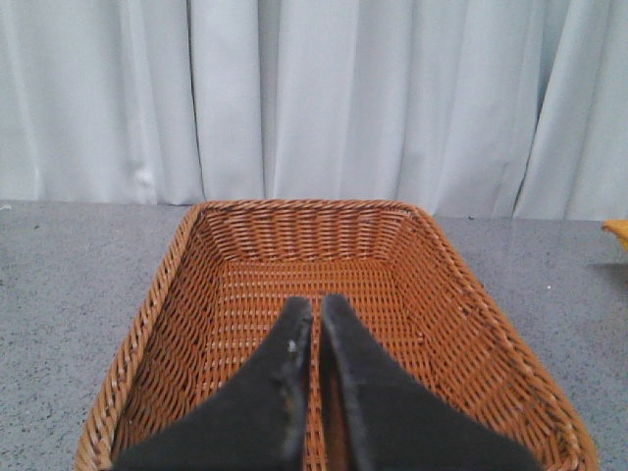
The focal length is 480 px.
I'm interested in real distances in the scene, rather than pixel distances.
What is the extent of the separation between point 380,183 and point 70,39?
1.369 ft

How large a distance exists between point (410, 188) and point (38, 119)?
49.0 cm

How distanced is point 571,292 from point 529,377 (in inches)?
10.38

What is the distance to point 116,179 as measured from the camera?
0.645 m

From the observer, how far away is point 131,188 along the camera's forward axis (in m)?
0.653

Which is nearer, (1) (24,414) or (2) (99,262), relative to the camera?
(1) (24,414)

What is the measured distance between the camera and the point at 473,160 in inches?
24.57

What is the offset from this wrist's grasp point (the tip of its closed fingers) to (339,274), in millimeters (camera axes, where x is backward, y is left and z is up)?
(-360, -24, -25)

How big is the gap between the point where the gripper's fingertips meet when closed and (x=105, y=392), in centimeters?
18.1

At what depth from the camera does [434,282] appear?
1.330 ft

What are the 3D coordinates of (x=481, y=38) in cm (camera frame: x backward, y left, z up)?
(-56.3, -19.2, 20.4)

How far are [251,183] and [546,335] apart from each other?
39.2 cm

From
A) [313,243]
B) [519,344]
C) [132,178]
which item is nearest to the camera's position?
[519,344]

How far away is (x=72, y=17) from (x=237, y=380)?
0.614 metres

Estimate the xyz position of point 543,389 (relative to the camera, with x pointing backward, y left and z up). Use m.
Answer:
(-0.267, -0.125, -0.095)

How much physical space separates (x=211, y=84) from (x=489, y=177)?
0.373 m

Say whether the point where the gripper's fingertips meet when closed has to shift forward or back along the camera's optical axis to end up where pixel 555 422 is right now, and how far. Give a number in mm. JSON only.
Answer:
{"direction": "forward", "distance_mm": 134}

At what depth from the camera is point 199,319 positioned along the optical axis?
0.385 m

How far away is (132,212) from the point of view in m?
0.634

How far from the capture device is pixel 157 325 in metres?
0.315

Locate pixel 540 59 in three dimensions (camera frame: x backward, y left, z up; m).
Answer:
(-0.592, -0.273, 0.190)

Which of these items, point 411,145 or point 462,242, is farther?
point 411,145

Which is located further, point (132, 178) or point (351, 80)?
point (132, 178)

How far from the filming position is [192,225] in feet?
1.485

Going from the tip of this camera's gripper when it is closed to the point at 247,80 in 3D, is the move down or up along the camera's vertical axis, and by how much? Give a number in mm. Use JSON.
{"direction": "up", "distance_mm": 195}

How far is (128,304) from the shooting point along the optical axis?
44.0 cm

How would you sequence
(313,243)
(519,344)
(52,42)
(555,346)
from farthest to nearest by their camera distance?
(52,42), (313,243), (555,346), (519,344)
